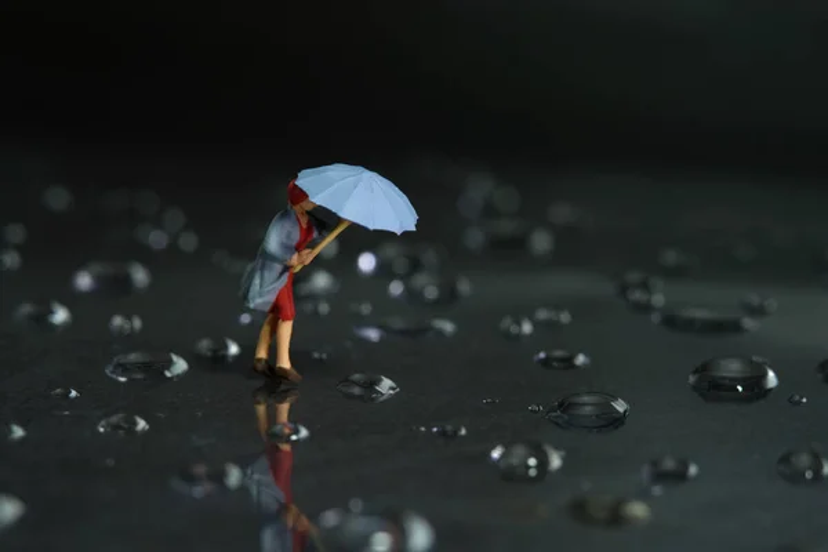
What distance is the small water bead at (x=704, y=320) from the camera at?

The z-distance from the camera to the small water bead at (x=704, y=320) is 18.6 cm.

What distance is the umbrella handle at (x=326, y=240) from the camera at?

The z-distance from the camera to the umbrella handle at (x=326, y=240) is 15.6 cm.

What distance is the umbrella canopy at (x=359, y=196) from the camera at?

The z-distance from the camera to the umbrella canopy at (x=359, y=196) is 15.1 cm.

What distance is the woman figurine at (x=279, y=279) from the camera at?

The z-distance from the camera to the woman figurine at (x=279, y=279) is 15.7 cm.

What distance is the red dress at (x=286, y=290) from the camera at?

The z-distance from the camera to the red dress at (x=286, y=290) is 15.8 cm.

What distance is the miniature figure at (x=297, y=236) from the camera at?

The z-distance from the camera to the miniature figure at (x=297, y=236) is 15.6 cm.

